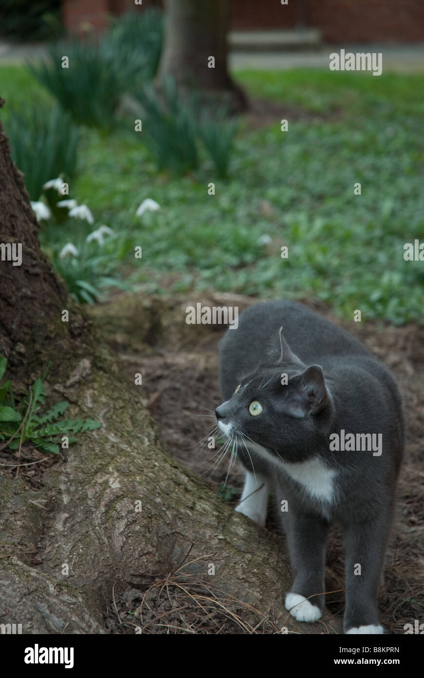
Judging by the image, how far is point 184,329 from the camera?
4.06 meters

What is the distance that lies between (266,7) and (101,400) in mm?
14570

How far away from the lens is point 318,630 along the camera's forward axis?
7.48 ft

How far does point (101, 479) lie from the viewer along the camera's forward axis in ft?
7.91

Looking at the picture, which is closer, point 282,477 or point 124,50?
point 282,477

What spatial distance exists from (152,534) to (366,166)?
5.52 meters

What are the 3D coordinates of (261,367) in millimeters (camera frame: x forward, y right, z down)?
(2533, 186, 107)

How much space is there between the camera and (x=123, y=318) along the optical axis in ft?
12.8

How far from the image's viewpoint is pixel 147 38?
8.95 metres

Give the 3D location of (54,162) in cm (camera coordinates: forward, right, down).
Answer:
(503, -118, -132)

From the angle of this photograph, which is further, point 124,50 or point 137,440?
point 124,50

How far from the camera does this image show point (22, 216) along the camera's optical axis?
8.67 ft

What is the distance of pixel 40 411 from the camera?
8.41 ft

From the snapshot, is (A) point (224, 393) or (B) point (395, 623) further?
(A) point (224, 393)

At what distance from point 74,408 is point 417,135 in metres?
6.53

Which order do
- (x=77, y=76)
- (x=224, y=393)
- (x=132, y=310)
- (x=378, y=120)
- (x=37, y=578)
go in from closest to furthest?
(x=37, y=578)
(x=224, y=393)
(x=132, y=310)
(x=77, y=76)
(x=378, y=120)

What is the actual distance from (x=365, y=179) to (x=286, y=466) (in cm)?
476

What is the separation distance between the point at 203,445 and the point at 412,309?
2007 millimetres

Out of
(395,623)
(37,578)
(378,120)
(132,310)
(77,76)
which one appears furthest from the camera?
(378,120)

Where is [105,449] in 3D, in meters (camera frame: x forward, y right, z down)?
(2.54, -0.40, 0.42)

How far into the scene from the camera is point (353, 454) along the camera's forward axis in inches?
91.4

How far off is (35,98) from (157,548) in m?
6.87

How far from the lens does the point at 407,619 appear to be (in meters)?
2.43
